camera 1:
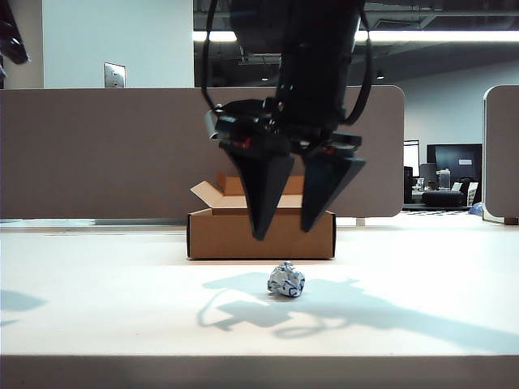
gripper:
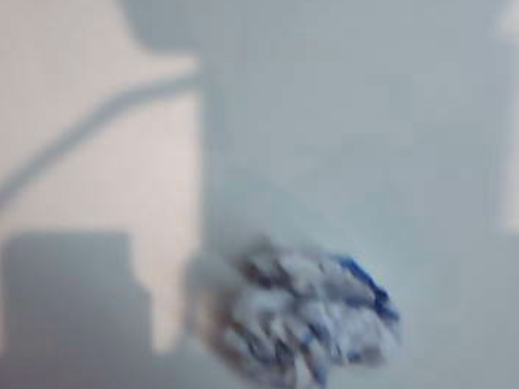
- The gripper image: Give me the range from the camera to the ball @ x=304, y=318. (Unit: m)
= 0.149
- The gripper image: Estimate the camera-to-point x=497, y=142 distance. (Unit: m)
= 0.159
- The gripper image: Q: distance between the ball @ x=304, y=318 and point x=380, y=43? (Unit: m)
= 0.066
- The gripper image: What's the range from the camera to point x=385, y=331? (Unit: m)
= 0.160
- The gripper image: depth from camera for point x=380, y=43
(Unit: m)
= 0.157
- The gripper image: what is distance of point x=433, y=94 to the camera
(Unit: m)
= 0.158
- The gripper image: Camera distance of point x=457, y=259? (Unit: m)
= 0.164
